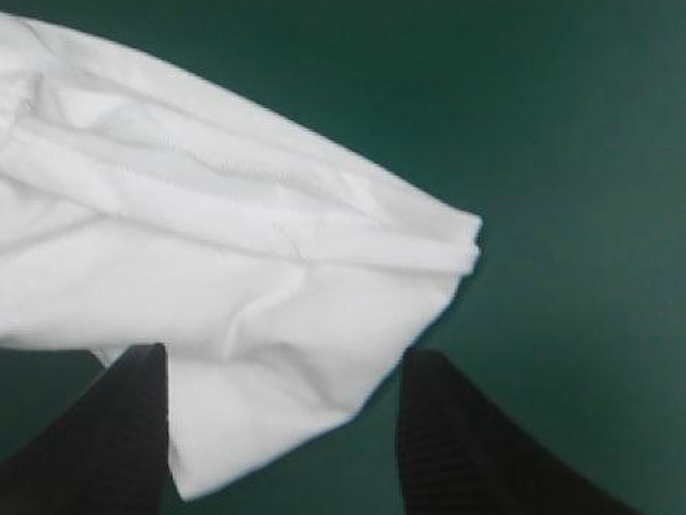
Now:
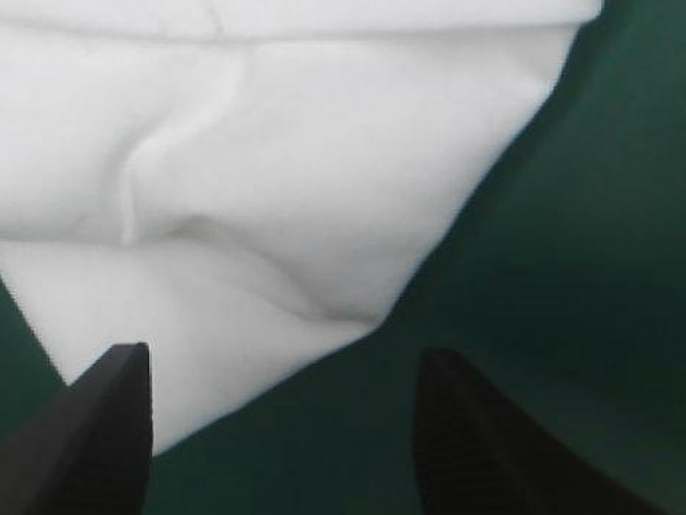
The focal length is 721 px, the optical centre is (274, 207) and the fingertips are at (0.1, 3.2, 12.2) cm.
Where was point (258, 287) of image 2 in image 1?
[290, 389]
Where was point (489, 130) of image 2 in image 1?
[421, 317]
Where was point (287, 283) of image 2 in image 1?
[308, 387]
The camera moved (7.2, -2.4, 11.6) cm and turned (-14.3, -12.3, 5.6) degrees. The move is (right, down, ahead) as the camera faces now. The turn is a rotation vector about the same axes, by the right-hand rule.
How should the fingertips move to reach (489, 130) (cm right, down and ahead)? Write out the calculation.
Same point in image 1: (421, 317)
Lens distortion: small
With the camera's turn undone = (421, 317) rotated by (14.3, 12.3, -5.6) degrees = (594, 113)
Shift in x = 594 - 489 = 105 px
Pixels from centre = 594 - 274 = 320 px
Depth = (focal length * move right - pixels from centre * move ahead) / shift = (721 * 7.2 - 320 * 11.6) / 105 = (5191.2 - 3712) / 105 = 1479.2 / 105 = 14.1 cm
Right of the camera = (x - centre x) * depth / focal length = (489 - 274) * 14.1 / 721 = 4.2 cm
Down from the camera = (y - centre y) * depth / focal length = (130 - 207) * 14.1 / 721 = -1.5 cm
Offset = (right, down, depth) - fingertips = (4.2, -1.5, 14.1) - (0.1, 3.2, 12.2) = (4.1, -4.7, 1.9) cm
Between the fingers? no
